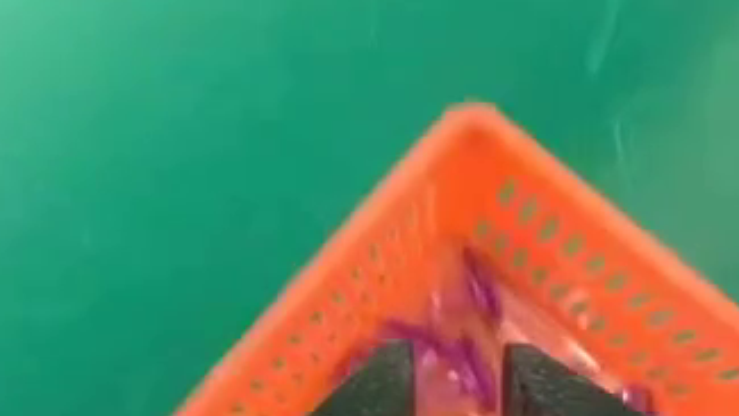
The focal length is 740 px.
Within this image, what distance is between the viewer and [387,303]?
21.0cm

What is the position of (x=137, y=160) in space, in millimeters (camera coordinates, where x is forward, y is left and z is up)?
(229, 71, 14)

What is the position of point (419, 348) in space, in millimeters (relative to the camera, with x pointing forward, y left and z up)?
(209, -14, -40)

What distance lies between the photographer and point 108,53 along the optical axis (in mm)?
238

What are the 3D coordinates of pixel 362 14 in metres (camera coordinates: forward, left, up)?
(0.243, 0.002, 0.062)

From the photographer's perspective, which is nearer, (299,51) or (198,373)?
(198,373)

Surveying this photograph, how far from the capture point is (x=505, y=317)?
0.21m

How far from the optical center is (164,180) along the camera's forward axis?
0.23m

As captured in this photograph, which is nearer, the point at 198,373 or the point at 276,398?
the point at 276,398

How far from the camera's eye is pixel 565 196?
16.7 cm

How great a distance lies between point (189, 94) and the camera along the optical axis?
0.23 meters

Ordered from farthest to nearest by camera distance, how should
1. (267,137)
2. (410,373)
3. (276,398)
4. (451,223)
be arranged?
1. (267,137)
2. (451,223)
3. (276,398)
4. (410,373)

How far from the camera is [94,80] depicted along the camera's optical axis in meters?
0.24

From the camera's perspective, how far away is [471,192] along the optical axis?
0.19 metres

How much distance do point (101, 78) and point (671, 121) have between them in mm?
181

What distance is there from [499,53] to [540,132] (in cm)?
3.0

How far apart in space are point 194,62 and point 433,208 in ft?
0.32

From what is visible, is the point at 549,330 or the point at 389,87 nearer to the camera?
the point at 549,330

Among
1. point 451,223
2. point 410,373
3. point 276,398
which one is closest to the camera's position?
point 410,373

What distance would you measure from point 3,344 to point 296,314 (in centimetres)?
10.7

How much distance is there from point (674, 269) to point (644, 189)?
2.79 inches

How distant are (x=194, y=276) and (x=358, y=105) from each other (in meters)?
0.07

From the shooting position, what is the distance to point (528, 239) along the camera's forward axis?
191mm
